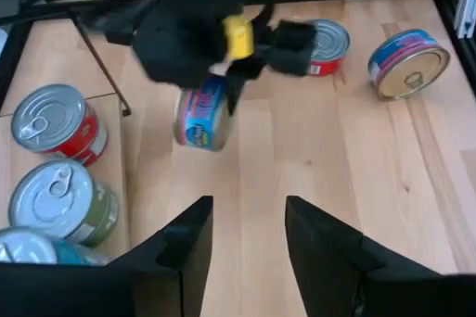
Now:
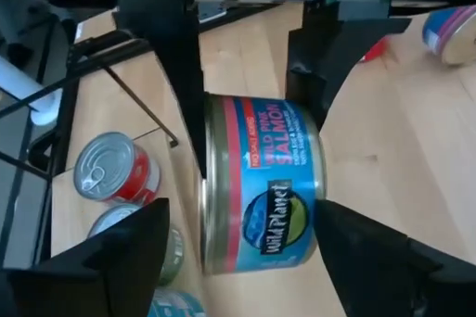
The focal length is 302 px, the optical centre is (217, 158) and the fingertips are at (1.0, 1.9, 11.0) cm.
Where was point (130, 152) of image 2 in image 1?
[80, 109]
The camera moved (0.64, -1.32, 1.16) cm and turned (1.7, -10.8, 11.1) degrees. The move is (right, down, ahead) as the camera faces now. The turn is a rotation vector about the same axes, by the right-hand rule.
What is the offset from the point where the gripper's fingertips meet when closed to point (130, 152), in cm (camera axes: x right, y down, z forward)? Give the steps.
Same point in image 1: (80, 109)
Lens distortion: small
Without the rotation = (80, 109) rotated by (-1.7, 10.8, -11.1) degrees = (139, 141)
Shift in y = 141 - 152 = -11 px
Pixels from centre = 141 - 158 = -17 px
Depth = (focal length * move down - pixels from centre * move ahead) / shift = (302 * (-1.32) - (-17) * 1.16) / (-11) = (-398.64 - (-19.72)) / (-11) = -378.92 / (-11) = 34.4 cm
Right of the camera = (x - centre x) * depth / focal length = (130 - 217) * 34.4 / 302 = -9.9 cm
Down from the camera = (y - centre y) * depth / focal length = (152 - 158) * 34.4 / 302 = -0.7 cm
From the fingertips = (right, down, depth) - fingertips = (-9.9, -0.7, 34.4) - (1.0, 1.9, 11.0) = (-10.9, -2.6, 23.4) cm
If I closed now, would that point be between the fingertips? no
